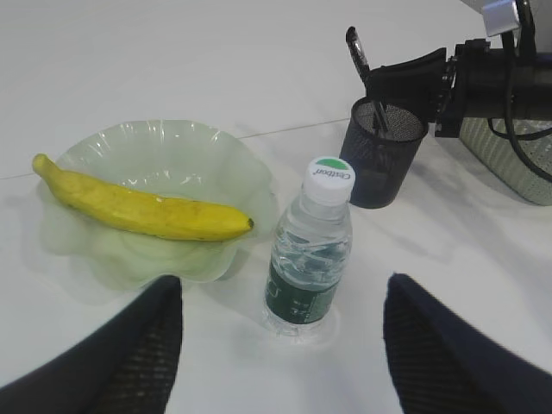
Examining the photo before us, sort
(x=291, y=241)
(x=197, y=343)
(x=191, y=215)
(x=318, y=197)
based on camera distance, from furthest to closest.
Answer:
(x=191, y=215), (x=197, y=343), (x=291, y=241), (x=318, y=197)

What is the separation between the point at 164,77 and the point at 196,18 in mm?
208

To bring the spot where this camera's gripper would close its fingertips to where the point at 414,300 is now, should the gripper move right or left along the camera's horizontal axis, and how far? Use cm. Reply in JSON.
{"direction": "right", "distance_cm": 3.0}

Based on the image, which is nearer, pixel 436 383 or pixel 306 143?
pixel 436 383

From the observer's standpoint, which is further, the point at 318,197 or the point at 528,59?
the point at 528,59

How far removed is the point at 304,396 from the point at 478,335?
0.29m

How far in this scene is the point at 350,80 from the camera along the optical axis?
0.71 meters

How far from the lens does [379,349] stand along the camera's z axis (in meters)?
0.38

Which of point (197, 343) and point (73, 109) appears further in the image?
point (73, 109)

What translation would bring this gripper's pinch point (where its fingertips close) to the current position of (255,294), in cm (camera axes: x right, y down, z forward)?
(-2.3, 6.5, 28.6)

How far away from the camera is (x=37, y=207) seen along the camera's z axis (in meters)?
0.45

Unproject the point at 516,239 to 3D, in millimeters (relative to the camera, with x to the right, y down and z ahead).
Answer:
(280, 54, 501)

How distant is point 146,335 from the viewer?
0.297ft

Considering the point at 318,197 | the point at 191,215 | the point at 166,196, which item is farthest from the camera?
the point at 166,196

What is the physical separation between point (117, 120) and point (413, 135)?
14.72 inches

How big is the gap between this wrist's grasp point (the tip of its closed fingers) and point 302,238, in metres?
0.17

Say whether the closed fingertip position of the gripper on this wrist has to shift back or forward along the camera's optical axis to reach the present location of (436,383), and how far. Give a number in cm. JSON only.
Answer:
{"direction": "back", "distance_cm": 3.4}

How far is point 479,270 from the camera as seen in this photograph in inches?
18.17

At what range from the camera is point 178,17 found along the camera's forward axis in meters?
0.79

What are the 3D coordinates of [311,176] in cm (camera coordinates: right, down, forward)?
(2.2, -1.1, 26.7)

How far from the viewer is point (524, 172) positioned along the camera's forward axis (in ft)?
1.72

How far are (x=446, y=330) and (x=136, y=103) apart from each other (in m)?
0.58

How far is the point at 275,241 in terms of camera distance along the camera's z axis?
0.32 meters

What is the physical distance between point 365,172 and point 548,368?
0.823 feet

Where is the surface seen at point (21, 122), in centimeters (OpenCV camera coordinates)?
(-32.1, -8.9, 53.7)

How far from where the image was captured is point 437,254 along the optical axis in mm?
470

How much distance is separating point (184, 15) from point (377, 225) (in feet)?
1.84
